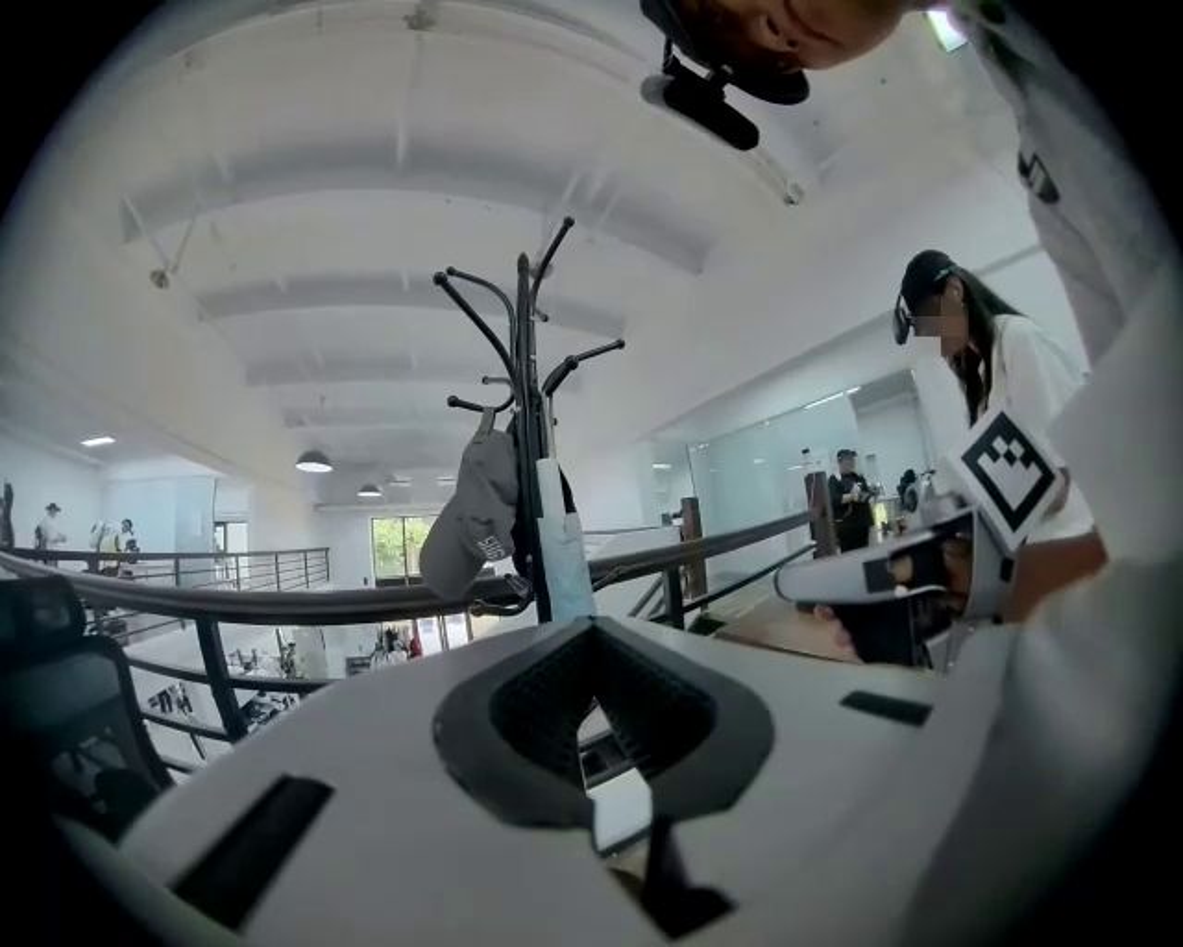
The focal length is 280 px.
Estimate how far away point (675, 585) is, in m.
0.953
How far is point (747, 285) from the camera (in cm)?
220.2
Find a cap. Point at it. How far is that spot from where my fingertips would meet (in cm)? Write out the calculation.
Where the fingertips would meet: at (611, 604), depth ≈ 11.0 cm
Cap: at (470, 533), depth ≈ 36.0 cm
Ahead = object depth - fingertip depth = 36.0 - 11.0 = 25.0 cm
Right of the fingertips ≈ -17.4 cm
Down from the fingertips ≈ 2.6 cm
Total distance = √(ahead² + right² + down²) = √(25.0² + (-17.4)² + 2.6²) = 30.6 cm
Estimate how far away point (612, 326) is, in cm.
373.2
